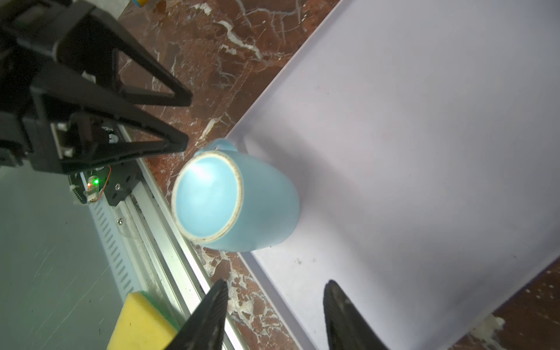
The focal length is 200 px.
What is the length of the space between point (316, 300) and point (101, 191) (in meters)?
0.36

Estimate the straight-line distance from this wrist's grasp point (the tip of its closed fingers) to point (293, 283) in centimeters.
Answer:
11.9

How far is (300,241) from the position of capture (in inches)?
8.09

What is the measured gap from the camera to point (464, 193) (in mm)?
165

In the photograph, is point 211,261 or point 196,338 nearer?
point 196,338

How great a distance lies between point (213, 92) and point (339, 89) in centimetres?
17.8

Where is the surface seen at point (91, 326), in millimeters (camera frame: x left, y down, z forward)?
(266, 206, 287)

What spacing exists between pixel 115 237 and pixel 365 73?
405mm

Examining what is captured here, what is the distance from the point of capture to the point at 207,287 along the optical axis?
23.6 cm

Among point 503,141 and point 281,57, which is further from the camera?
point 281,57

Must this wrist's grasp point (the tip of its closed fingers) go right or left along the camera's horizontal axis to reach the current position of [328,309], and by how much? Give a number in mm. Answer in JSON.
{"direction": "right", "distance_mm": 25}

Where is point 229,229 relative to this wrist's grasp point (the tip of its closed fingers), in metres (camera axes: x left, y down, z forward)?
(0.025, -0.020, 0.026)

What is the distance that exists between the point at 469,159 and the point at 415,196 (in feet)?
0.17

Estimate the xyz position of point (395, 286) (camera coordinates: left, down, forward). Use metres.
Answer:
(-0.106, 0.089, 0.169)

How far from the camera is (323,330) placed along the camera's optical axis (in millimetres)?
182

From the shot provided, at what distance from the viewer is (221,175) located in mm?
130

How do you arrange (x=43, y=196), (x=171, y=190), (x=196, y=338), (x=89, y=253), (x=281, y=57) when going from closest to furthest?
1. (x=196, y=338)
2. (x=281, y=57)
3. (x=171, y=190)
4. (x=89, y=253)
5. (x=43, y=196)

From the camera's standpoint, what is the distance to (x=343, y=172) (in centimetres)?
20.3

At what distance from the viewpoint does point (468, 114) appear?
174mm

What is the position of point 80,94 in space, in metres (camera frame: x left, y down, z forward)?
(0.101, -0.040, 0.103)

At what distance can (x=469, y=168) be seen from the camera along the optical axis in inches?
6.55

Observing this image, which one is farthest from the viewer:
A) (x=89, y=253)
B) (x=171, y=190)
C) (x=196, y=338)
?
(x=89, y=253)

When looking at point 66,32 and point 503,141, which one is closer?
point 66,32

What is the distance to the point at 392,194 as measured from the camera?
0.602 feet

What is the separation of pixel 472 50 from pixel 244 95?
239 mm

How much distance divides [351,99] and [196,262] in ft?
0.85

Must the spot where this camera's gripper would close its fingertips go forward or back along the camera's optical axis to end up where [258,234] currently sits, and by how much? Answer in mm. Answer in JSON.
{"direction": "forward", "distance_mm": 52}
